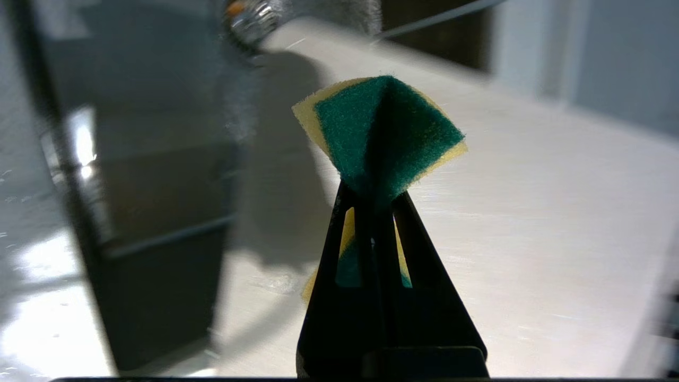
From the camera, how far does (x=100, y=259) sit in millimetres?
385

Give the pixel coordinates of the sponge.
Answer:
(379, 133)

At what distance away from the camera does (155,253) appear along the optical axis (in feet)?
1.367

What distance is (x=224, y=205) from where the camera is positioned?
48.2cm
